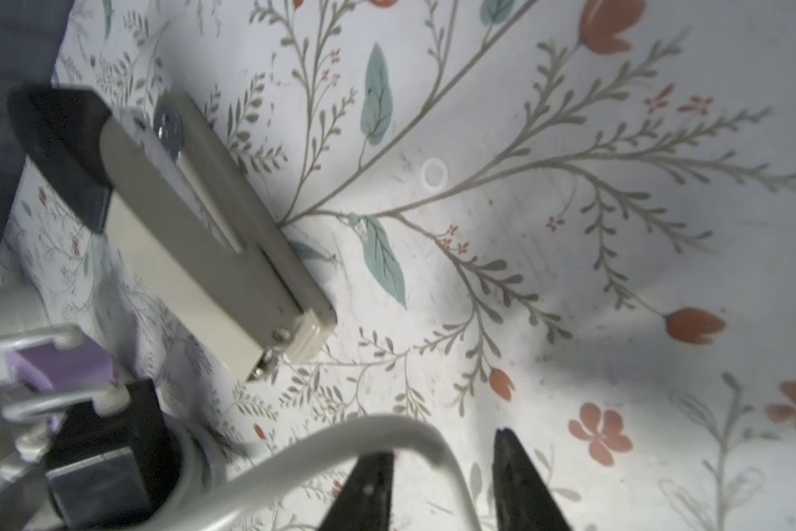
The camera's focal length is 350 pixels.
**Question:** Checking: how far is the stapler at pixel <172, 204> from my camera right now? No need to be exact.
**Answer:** 0.14 m, roughly.

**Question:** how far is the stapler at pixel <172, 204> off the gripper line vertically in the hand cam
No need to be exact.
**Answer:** Looks like 0.04 m up.

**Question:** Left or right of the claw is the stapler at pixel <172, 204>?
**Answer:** Left.

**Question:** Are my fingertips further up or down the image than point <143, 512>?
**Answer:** In the image, the fingertips appear further up.

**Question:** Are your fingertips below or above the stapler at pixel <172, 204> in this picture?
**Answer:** The fingertips appear below the stapler at pixel <172, 204> in the picture.

